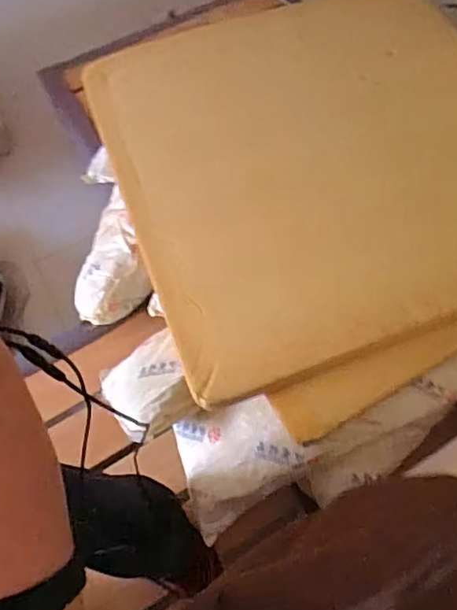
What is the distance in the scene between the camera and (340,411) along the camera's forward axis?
0.998m

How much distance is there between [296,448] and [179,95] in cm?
86.1

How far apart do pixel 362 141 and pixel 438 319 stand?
513mm

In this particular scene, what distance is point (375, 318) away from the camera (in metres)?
1.022

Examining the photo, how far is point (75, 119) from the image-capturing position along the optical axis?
1820 mm

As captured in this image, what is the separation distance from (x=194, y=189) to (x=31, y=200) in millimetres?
975

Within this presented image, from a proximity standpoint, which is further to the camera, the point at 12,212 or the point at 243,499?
the point at 12,212

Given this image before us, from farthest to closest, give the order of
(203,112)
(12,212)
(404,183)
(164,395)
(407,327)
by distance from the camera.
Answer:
(12,212)
(203,112)
(404,183)
(164,395)
(407,327)

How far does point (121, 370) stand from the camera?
1.219 m

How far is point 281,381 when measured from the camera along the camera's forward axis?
102.6 centimetres

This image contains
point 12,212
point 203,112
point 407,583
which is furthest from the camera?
point 12,212

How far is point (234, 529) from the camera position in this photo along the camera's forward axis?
1093 mm

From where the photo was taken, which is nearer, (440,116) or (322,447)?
(322,447)

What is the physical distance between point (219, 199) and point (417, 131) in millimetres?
485

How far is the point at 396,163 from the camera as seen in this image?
125.6 centimetres

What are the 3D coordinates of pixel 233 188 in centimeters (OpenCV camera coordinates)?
(1.5, -27.3, 133.2)

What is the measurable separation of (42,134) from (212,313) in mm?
1146

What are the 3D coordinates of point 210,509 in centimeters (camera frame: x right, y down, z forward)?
(-3.2, 39.4, 108.1)

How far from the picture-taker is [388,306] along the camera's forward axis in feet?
3.386

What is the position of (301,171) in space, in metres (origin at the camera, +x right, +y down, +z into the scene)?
(0.176, -0.317, 1.327)

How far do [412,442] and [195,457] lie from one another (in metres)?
0.434

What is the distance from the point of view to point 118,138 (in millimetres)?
1357

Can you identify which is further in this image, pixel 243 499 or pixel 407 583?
pixel 243 499
